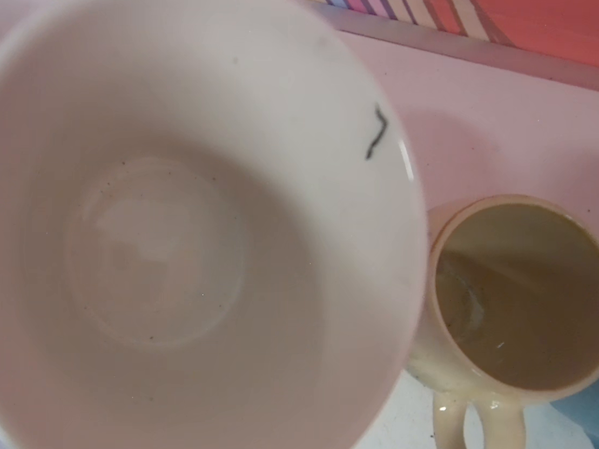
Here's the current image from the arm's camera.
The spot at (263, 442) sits 2.7 inches from the camera.
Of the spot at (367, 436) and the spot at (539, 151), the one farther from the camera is the spot at (539, 151).
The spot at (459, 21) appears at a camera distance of 13.4 inches.
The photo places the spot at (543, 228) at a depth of 8.1 inches.
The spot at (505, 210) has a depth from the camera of 7.9 inches.
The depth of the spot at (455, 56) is 13.1 inches.
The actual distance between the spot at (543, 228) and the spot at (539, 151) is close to 4.9 inches.
